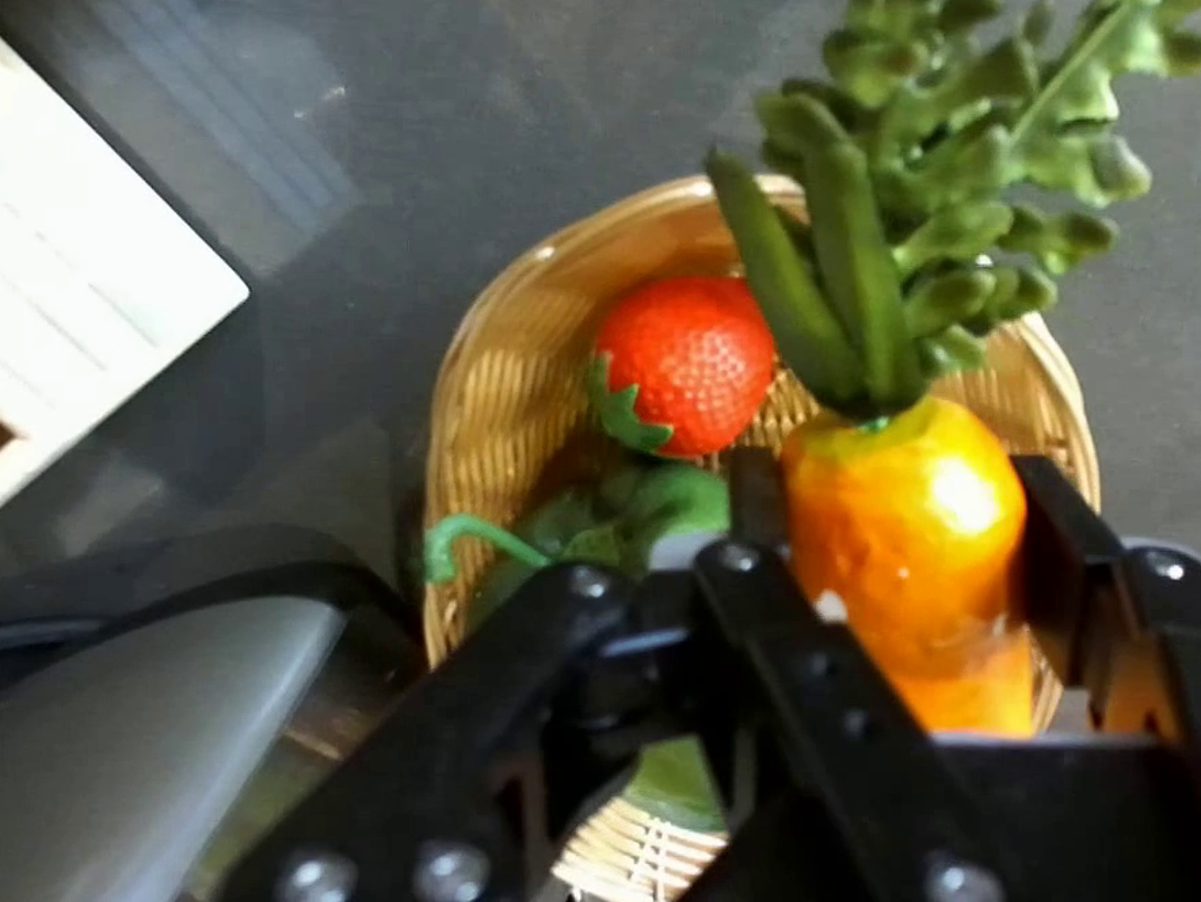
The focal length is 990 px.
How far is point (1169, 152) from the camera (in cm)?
24.4
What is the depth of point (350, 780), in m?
0.087
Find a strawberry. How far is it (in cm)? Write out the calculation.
Location: (691, 364)
Edges: (683, 277), (683, 459)
Span in the image = 459 - 277 = 182 px
Real span ≈ 4.2 cm
Depth = focal length * real span / span in the image = 990 * 4.2 / 182 = 22.8 cm
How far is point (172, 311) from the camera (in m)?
0.239
